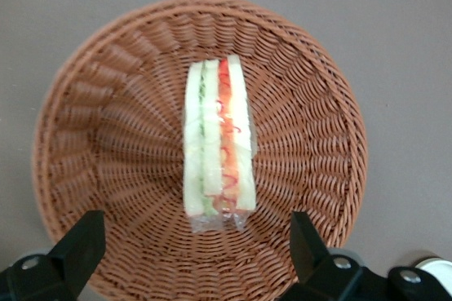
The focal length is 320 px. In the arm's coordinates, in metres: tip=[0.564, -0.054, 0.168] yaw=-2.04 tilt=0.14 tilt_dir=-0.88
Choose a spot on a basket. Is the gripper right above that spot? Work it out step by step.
Basket: pixel (108, 155)
Where the gripper would land: (200, 192)
Error right in the picture ≈ -0.093 m
Error up in the picture ≈ 0.008 m
Picture right, in the arm's axes = (cos(yaw), sin(yaw)) = (cos(-2.04), sin(-2.04)) = (-0.452, -0.892)
Picture up, in the arm's axes = (-sin(yaw), cos(yaw)) = (0.892, -0.452)
Move = error right × picture right + error up × picture up = -0.093 × (-0.452, -0.892) + 0.008 × (0.892, -0.452) = (0.049, 0.079) m
Goal = tip + move = (0.564, -0.054) + (0.049, 0.079) = (0.613, 0.025) m
Length of the move = √(0.049² + 0.079²) = 0.093 m
Lined up (within 0.02 m)? 0.093 ≥ 0.02, so no
